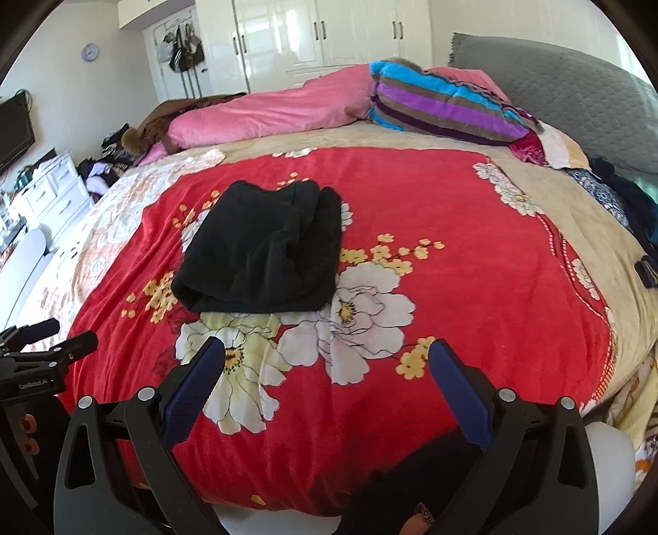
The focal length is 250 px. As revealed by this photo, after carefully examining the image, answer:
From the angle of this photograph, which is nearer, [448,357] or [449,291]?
[448,357]

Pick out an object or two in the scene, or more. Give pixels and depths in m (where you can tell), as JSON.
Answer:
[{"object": "pink duvet", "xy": [267, 110], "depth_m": 0.769}, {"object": "striped pillow", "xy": [444, 107], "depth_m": 0.586}, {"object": "grey headboard cushion", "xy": [554, 90]}]

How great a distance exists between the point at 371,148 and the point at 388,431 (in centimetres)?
60.6

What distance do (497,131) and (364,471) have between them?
92.1cm

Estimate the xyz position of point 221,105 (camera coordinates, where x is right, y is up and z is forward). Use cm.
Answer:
(-45.7, 71.8, 85.2)

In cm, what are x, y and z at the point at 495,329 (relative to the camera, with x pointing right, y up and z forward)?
(17.8, -6.1, 21.8)

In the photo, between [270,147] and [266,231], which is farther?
[270,147]

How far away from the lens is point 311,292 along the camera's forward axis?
0.261 metres

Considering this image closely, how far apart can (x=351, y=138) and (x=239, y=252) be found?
608 mm

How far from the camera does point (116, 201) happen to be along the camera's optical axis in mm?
659

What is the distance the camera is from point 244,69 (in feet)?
6.120

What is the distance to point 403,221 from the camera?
0.373 meters

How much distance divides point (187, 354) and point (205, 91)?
11.130 ft

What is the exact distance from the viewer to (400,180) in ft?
1.517

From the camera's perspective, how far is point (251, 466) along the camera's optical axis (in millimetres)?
161

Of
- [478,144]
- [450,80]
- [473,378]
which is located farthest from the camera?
[478,144]

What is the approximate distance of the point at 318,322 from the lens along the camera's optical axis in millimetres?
259

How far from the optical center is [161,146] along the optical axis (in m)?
0.899
